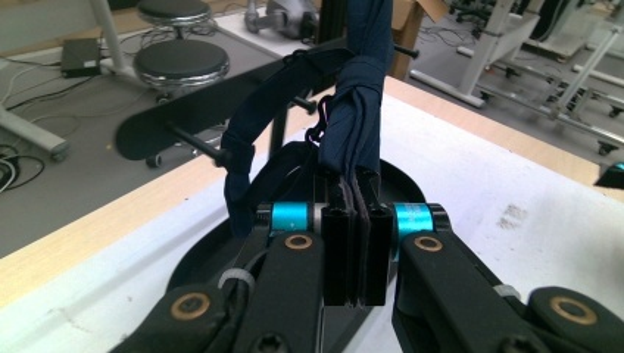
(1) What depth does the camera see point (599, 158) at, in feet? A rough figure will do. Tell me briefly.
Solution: Estimated at 6 feet.
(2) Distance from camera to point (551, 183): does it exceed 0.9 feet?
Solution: Yes.
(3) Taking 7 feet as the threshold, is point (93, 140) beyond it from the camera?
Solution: No.
